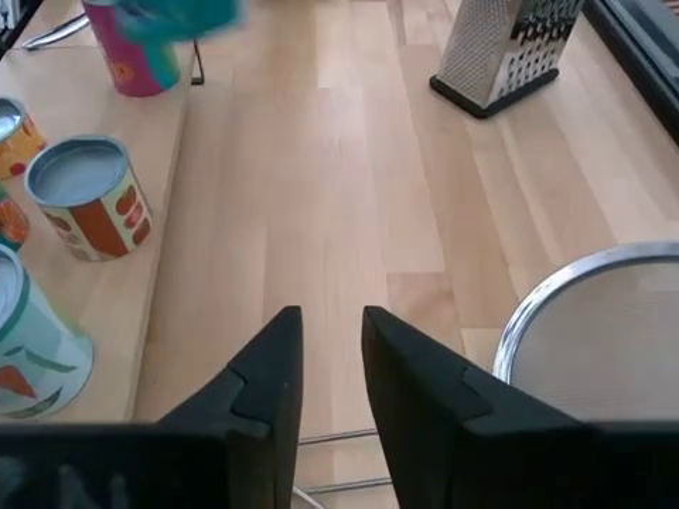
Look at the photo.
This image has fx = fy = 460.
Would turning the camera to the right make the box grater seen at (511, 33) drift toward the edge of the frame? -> No
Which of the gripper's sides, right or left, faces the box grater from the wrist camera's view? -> Right
